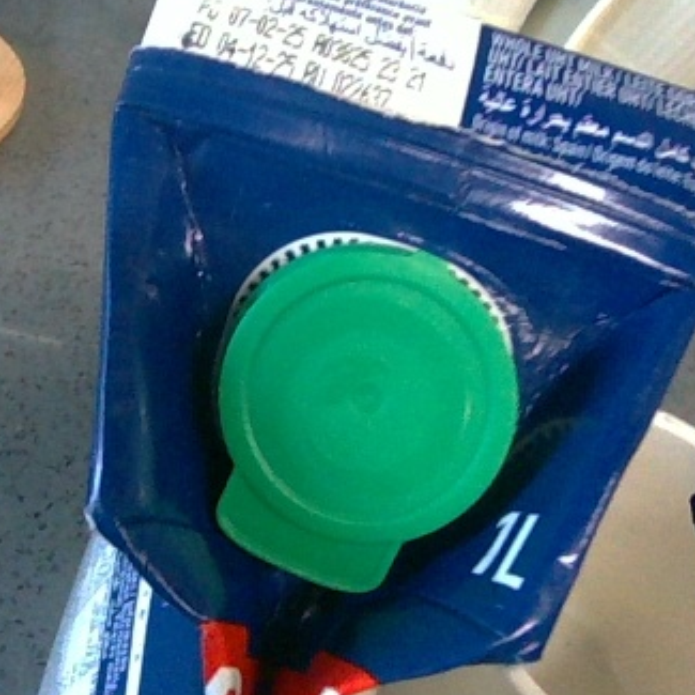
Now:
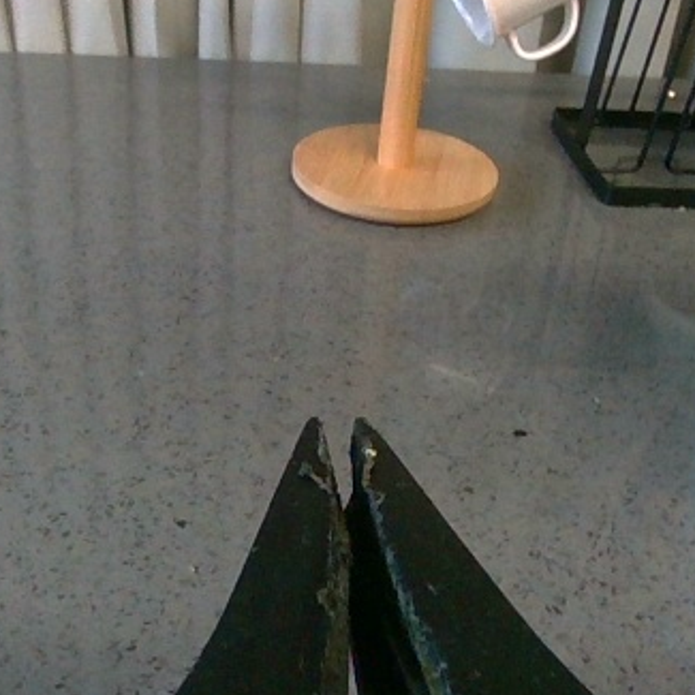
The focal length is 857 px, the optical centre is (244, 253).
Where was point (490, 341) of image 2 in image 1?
out of view
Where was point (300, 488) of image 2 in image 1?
on the gripper
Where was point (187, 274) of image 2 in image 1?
out of view
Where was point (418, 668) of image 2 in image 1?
on the gripper
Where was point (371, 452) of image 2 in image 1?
on the gripper
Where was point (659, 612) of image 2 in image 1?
out of view
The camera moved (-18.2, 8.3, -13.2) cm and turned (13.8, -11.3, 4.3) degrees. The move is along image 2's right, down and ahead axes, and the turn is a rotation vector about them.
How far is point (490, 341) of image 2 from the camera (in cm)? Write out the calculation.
Same point in image 1: out of view, so can't triangulate
Estimated depth: about 39.5 cm
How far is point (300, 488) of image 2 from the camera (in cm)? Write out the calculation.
Same point in image 1: it moves with the camera, so can't triangulate
Estimated depth: about 8.4 cm
